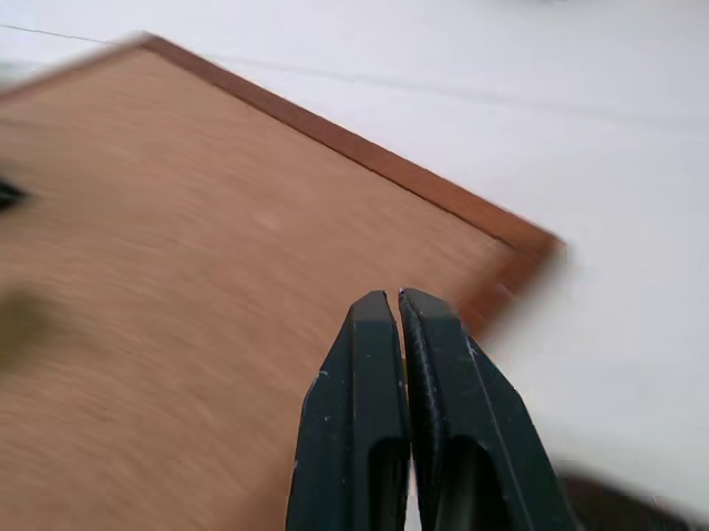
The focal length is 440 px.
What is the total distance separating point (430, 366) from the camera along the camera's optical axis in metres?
0.068

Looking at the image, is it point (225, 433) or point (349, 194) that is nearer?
point (225, 433)

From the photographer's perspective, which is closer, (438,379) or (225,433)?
(438,379)

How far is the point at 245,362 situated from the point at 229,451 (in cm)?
3.4

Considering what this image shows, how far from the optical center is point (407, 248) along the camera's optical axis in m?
0.203

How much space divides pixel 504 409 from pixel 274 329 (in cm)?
12.6

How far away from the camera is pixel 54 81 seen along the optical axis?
1.175 feet

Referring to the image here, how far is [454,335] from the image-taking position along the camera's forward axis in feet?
0.240

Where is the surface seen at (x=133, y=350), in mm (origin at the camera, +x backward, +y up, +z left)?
(-174, -34, 86)

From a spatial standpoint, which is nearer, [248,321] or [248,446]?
[248,446]

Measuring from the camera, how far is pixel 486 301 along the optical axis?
6.89 inches

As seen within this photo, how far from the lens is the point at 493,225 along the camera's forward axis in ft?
0.670

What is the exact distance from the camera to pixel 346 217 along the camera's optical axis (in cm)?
22.0

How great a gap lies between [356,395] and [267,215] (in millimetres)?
173

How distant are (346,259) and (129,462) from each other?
115 mm

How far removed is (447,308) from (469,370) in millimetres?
17

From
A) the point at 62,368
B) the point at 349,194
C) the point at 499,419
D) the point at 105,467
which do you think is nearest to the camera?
the point at 499,419

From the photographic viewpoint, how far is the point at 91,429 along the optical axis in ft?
0.506

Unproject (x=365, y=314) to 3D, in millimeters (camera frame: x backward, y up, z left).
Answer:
(-80, -9, -3)

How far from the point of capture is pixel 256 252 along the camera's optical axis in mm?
207

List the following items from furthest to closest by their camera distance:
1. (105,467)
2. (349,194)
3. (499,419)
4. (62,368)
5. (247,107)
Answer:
1. (247,107)
2. (349,194)
3. (62,368)
4. (105,467)
5. (499,419)

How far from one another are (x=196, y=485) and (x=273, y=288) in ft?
0.268

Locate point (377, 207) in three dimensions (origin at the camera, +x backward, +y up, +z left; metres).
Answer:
(-0.224, 0.030, -0.015)
